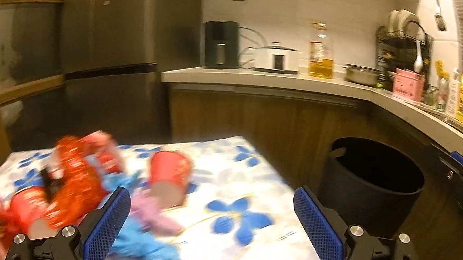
gripper aperture needed for the red cup near x=170, y=167? 5.8 cm
